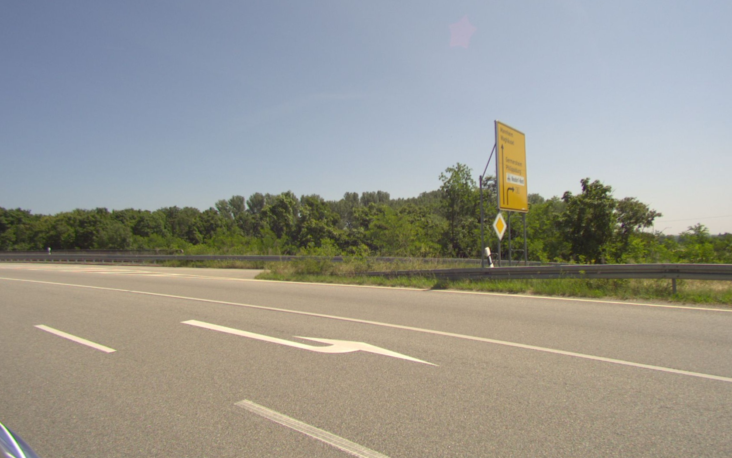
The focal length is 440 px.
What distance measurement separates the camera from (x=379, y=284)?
12603mm

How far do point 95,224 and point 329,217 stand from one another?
61.5 meters

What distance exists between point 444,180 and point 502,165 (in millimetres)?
14533

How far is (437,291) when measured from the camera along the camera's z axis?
11036mm

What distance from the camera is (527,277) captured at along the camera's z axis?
10.7m

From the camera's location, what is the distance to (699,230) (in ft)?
68.7

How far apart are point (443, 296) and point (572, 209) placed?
1616 cm

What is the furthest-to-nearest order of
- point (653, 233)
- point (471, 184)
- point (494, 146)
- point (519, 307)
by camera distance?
point (471, 184)
point (653, 233)
point (494, 146)
point (519, 307)

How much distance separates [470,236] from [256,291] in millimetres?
17839

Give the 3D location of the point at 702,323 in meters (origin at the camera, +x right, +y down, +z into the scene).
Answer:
(5.07, 1.38, 6.59)

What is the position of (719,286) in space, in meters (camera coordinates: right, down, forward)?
(8.01, 1.28, 9.94)

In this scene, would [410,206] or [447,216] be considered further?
[410,206]

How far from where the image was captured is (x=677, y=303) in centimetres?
822

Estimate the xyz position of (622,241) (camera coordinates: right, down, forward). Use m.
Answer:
(13.03, 0.61, 22.23)

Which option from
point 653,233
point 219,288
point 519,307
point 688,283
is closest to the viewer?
point 519,307

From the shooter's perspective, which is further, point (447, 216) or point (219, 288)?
point (447, 216)

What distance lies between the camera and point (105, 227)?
76687 mm

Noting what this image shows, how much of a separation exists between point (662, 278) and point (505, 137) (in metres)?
5.24

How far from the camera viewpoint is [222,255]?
99.3ft

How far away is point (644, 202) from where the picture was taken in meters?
21.6

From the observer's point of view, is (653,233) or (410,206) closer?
(653,233)

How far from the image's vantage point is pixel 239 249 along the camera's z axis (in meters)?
31.2

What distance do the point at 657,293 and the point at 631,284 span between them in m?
0.85
